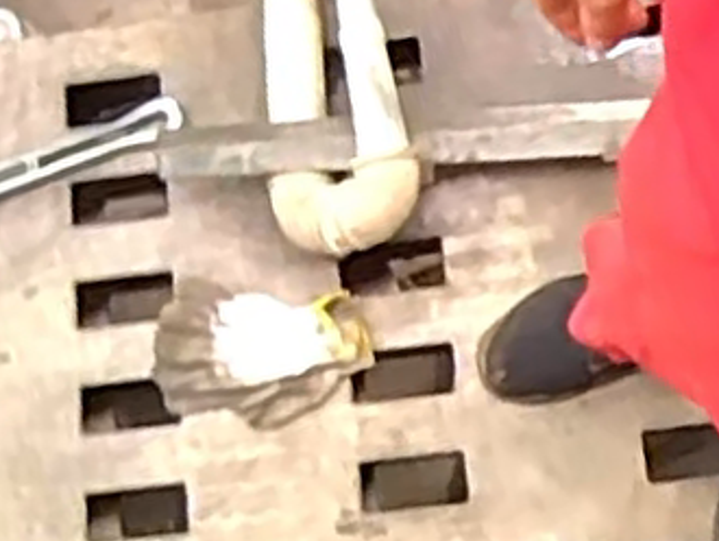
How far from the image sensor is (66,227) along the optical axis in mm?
1522

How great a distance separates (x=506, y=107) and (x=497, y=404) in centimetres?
29.6

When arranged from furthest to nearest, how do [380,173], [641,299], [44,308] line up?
1. [44,308]
2. [380,173]
3. [641,299]

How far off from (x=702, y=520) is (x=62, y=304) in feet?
2.261

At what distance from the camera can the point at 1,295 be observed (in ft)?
4.961

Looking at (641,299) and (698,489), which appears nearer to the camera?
(641,299)

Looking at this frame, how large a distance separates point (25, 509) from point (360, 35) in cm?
59.4

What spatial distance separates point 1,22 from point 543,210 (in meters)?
0.694

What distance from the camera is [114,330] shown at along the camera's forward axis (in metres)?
1.501

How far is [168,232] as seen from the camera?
147.7 centimetres

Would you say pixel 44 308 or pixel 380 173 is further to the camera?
pixel 44 308

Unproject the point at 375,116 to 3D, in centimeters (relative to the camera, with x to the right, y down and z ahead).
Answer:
(1.6, -14.9, 135.1)

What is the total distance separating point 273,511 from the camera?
1440 millimetres

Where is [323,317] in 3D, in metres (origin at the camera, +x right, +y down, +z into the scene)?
(-0.035, 0.046, 1.419)

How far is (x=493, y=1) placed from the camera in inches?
58.33

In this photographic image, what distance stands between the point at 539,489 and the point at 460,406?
111 mm

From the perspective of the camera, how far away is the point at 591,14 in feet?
2.152

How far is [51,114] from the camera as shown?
1.521m

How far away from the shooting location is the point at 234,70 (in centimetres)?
152.9

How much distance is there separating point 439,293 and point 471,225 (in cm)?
7.7

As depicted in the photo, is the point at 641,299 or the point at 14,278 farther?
the point at 14,278

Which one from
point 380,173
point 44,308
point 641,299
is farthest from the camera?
point 44,308

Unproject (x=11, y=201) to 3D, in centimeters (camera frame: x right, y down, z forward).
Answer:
(-37.0, -7.5, 151.7)
